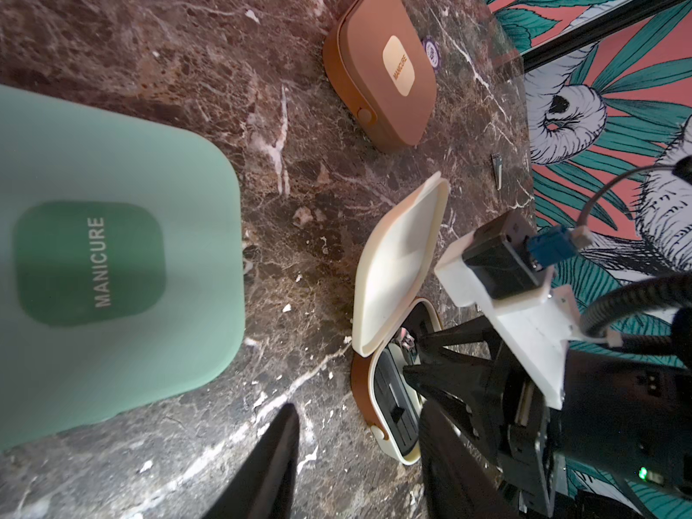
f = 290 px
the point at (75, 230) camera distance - 10.4 centimetres
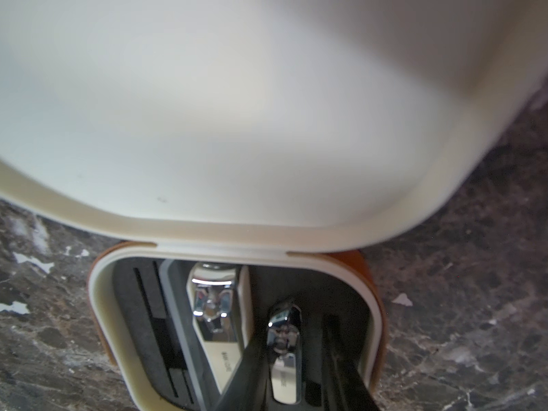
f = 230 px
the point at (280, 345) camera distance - 8.6 centimetres
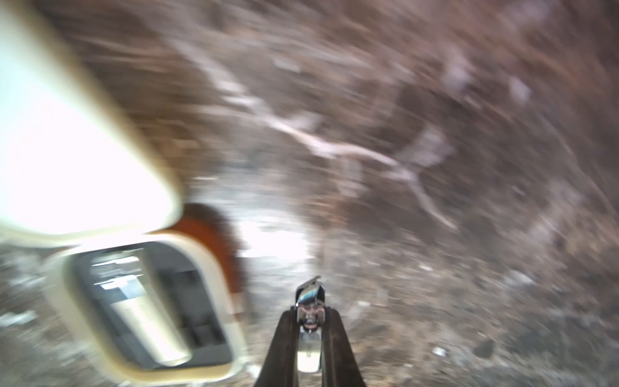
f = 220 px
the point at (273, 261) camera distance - 14.0 centimetres
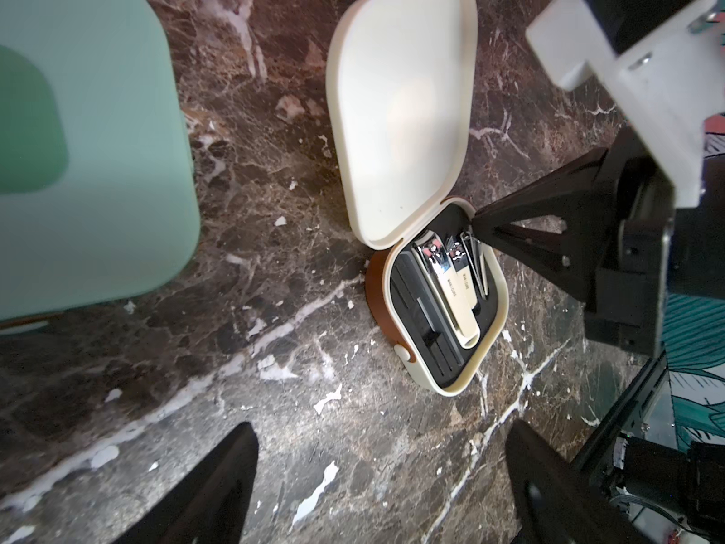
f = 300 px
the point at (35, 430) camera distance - 11.2 centimetres
